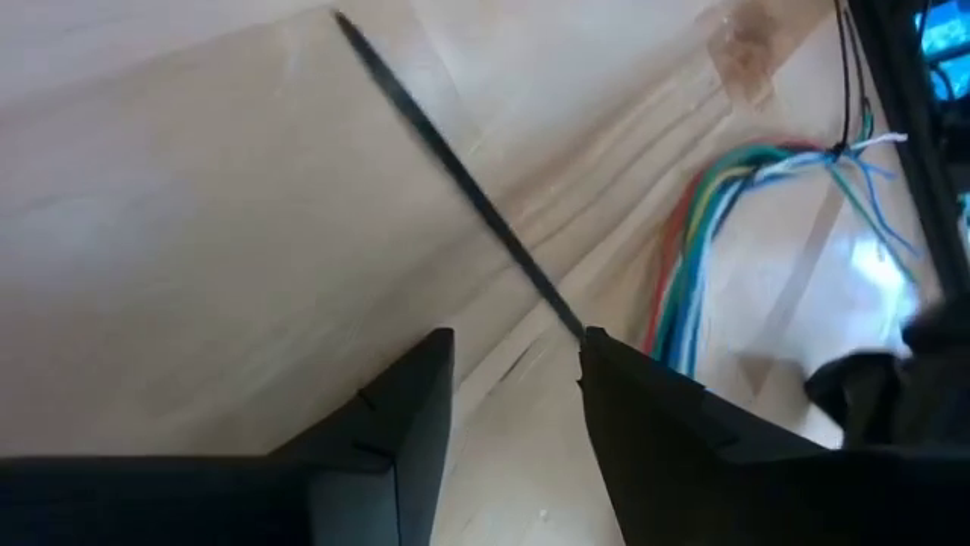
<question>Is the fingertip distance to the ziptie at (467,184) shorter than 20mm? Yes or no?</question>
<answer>No.</answer>
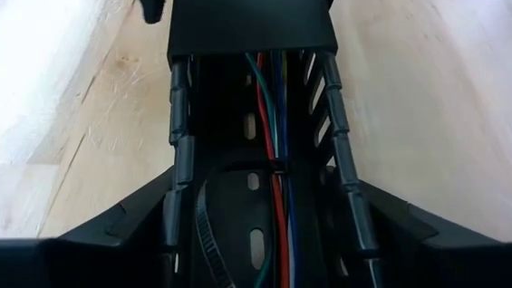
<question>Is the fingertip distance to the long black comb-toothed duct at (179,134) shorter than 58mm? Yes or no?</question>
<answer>Yes.</answer>
